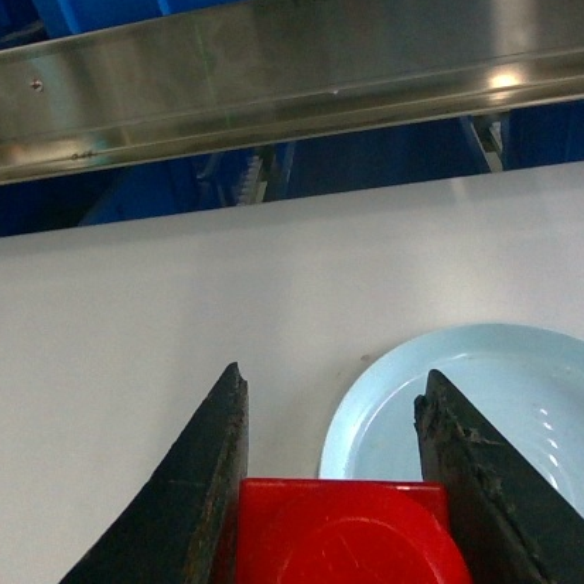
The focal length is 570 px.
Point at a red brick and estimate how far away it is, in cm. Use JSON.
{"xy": [341, 533], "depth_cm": 6.8}
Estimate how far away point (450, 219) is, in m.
0.431
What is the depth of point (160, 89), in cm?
38.9
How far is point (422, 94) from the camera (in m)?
0.379
